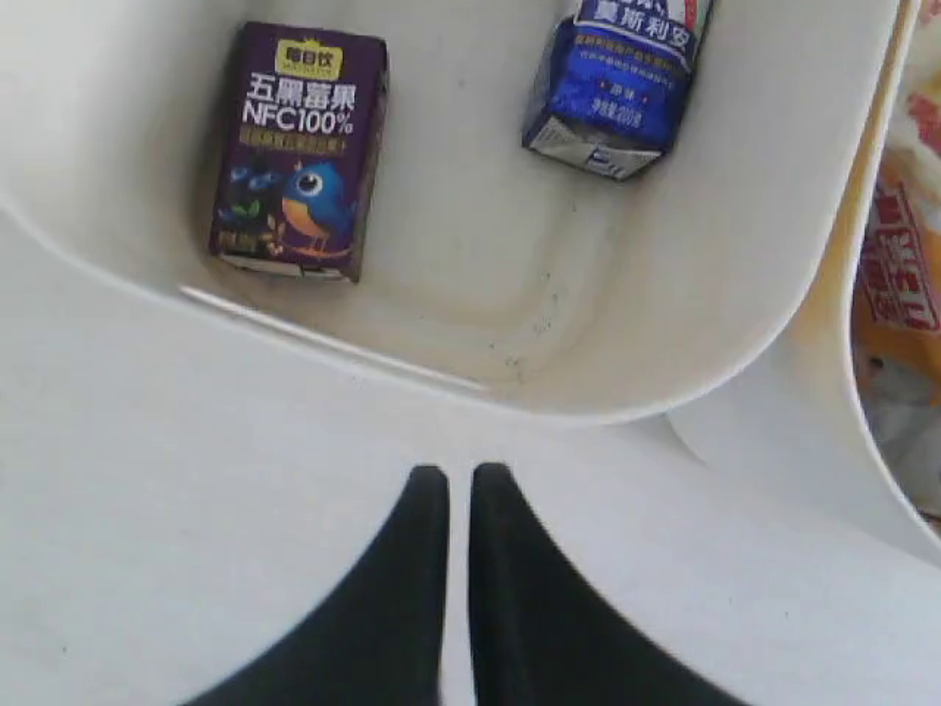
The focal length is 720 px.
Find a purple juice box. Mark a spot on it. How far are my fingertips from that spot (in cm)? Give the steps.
Where the fingertips would meet: at (464, 514), depth ≈ 12.0 cm
Purple juice box: at (299, 152), depth ≈ 24.1 cm
Ahead = object depth - fingertip depth = 24.1 - 12.0 = 12.1 cm
Right of the fingertips ≈ -5.5 cm
Down from the fingertips ≈ -8.8 cm
Distance = √(ahead² + right² + down²) = √(12.1² + (-5.5)² + (-8.8)²) = 15.9 cm
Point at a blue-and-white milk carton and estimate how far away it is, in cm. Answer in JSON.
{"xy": [618, 81], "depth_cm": 24.0}
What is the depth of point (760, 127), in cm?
18.4
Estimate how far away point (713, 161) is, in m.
0.208
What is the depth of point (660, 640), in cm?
27.1
